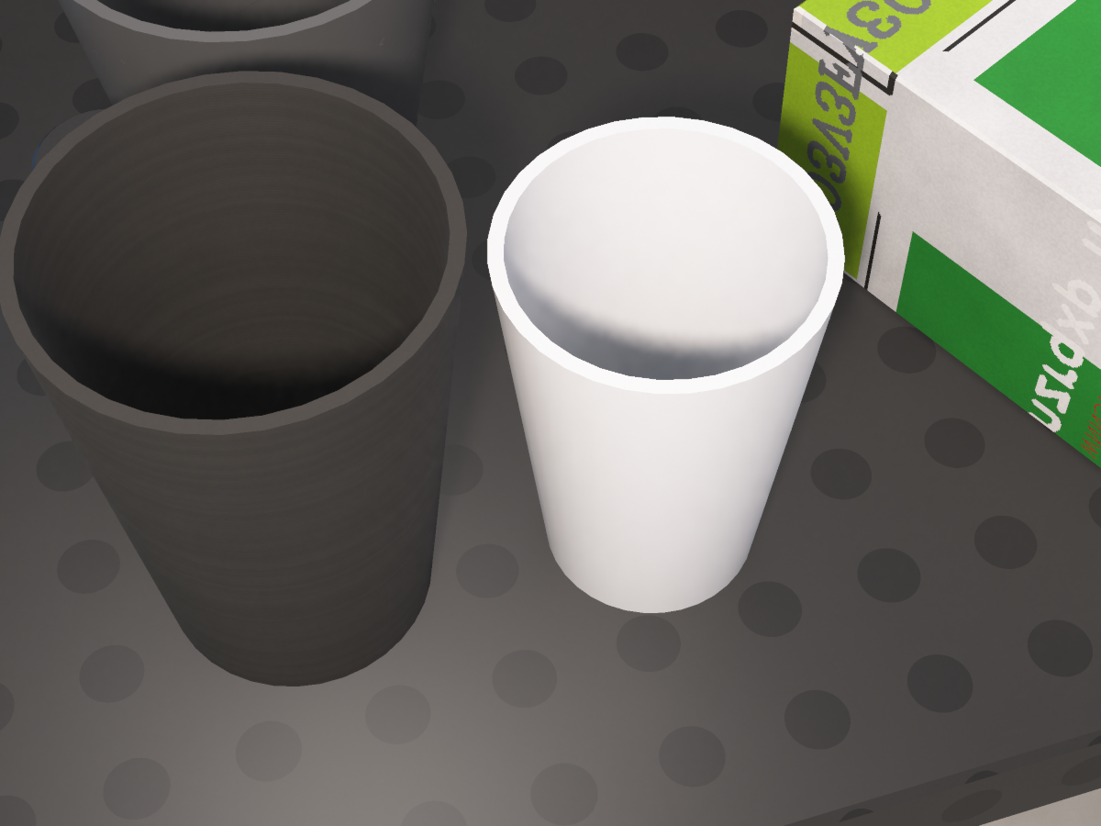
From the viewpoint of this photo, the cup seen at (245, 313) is 431 mm away.
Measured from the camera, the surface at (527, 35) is 550 mm away.
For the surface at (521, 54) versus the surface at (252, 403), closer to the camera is the surface at (252, 403).
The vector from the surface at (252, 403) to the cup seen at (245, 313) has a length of 27 mm.
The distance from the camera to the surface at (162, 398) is 432 mm.
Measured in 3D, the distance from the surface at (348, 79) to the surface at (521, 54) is 103 mm.
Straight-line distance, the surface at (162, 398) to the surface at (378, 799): 94 mm.
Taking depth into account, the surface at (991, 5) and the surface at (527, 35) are 140 mm apart.
